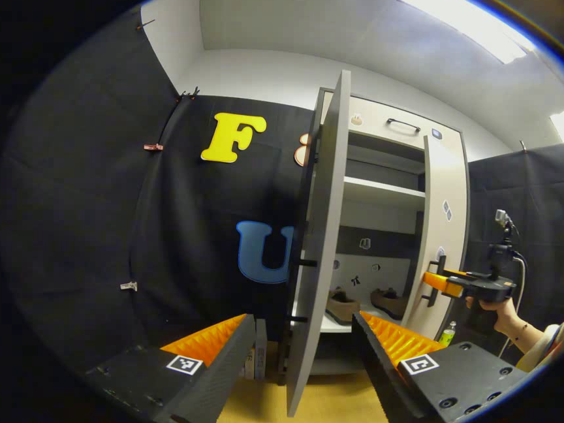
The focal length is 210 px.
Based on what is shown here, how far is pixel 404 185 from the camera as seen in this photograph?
799 mm

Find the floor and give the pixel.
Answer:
[317, 417]

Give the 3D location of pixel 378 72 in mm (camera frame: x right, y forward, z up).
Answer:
(832, 1346, 1470)

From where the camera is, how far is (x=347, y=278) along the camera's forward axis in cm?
75.7

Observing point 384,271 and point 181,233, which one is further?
point 181,233

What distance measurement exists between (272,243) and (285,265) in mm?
146

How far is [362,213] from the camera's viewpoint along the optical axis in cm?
78.1

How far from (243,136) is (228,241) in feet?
2.06

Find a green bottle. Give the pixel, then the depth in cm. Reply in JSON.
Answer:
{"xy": [448, 334], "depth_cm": 54.8}

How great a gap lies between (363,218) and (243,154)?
69.3cm

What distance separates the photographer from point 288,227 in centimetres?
104.3

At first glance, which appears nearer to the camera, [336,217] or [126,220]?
[336,217]

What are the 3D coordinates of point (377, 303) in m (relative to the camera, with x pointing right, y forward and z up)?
(0.338, 0.629, -0.378)

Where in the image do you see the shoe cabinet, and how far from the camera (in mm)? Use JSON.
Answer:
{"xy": [389, 196], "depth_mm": 600}

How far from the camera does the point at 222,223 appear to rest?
100.3 centimetres

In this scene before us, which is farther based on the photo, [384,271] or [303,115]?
[303,115]

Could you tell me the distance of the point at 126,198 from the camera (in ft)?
2.47

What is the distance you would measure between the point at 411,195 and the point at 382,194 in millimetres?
93

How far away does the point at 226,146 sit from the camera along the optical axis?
3.367 feet

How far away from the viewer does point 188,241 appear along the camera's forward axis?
95.6cm
